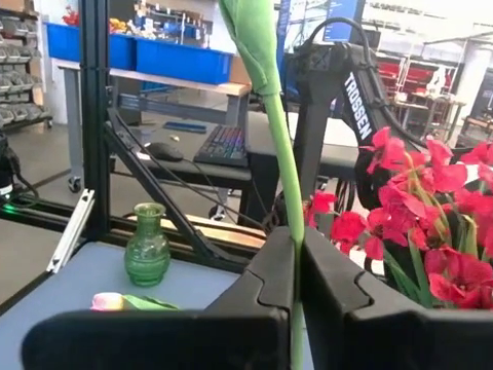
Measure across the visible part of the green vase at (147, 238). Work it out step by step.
Real span ≈ 13.8 cm
Edges: (147, 202), (147, 286)
Span in pixels = 286 - 202 = 84 px
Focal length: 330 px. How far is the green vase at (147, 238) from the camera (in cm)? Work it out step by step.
Depth = focal length · real span / span in pixels = 330 · 13.8 / 84 = 54.2 cm
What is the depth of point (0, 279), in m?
1.597
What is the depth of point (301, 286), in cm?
9.2
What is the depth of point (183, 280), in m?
0.576
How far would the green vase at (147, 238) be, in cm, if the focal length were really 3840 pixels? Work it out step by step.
Depth = focal length · real span / span in pixels = 3840 · 13.8 / 84 = 630.9 cm
